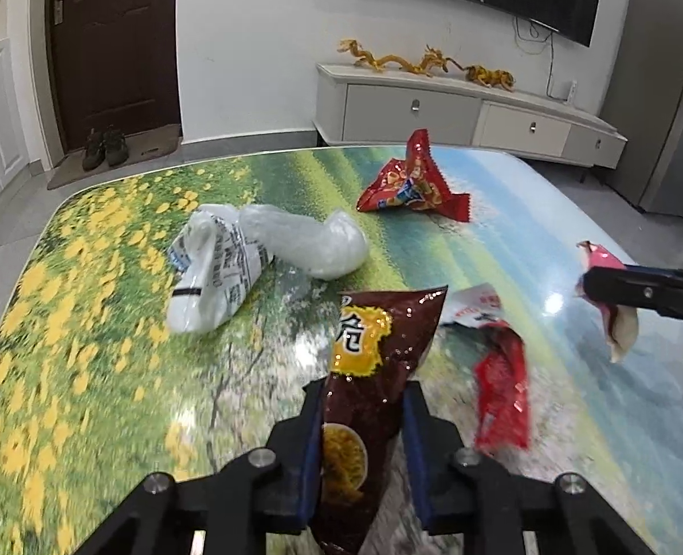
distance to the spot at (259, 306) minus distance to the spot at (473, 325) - 3 centimetres
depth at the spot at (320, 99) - 135 centimetres
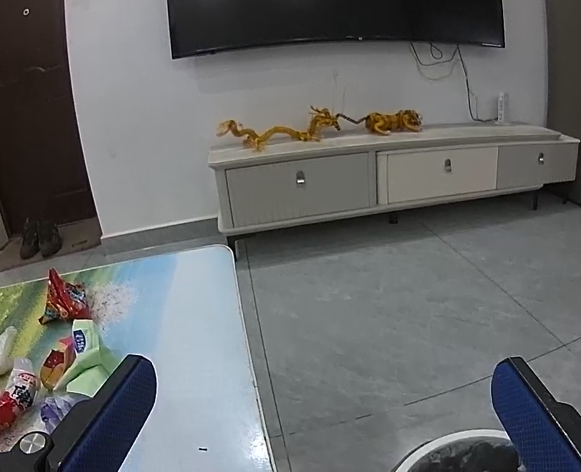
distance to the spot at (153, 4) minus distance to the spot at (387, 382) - 50 centimetres
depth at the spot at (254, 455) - 26 centimetres
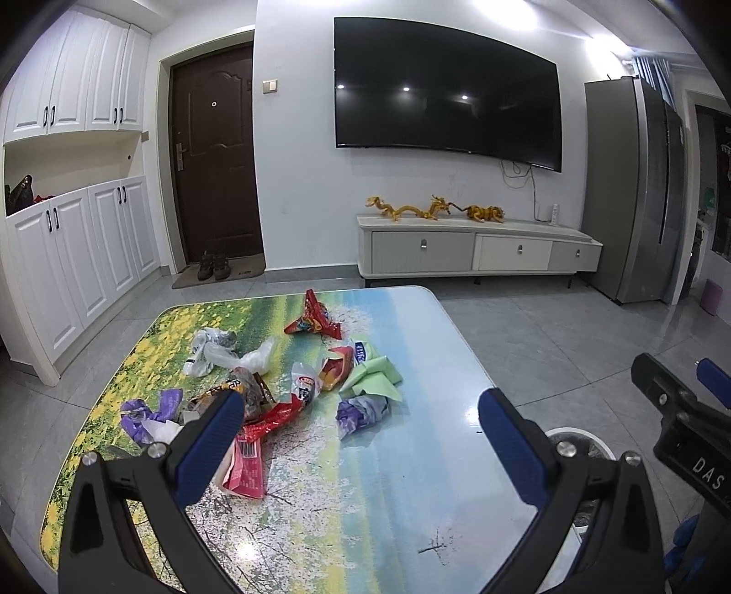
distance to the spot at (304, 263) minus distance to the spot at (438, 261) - 28 centimetres
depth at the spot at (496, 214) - 152 centimetres
